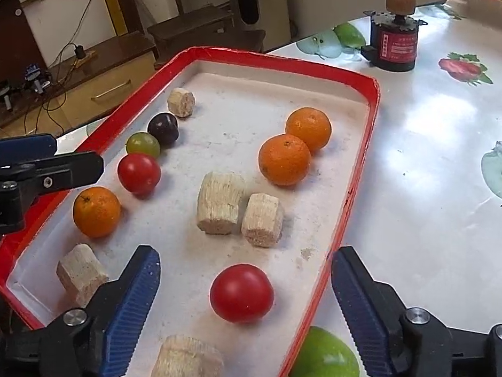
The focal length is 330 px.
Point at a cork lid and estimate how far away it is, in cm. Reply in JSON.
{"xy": [399, 1], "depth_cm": 28.8}
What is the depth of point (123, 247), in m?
0.210
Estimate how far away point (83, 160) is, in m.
0.159
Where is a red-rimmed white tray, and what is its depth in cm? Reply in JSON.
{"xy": [245, 93], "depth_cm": 32.0}
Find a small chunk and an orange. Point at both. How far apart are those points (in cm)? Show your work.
Small chunk: pixel (263, 216), depth: about 19.3 cm
Orange: pixel (283, 156), depth: about 22.0 cm
Gap in the image plane: about 4.0 cm
Depth gap = 22.0 - 19.3 = 2.7 cm
Distance = sqrt(gap in the image plane^2 + depth gap^2) = sqrt(4.0^2 + 2.7^2) = 4.8 cm
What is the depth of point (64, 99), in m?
1.511
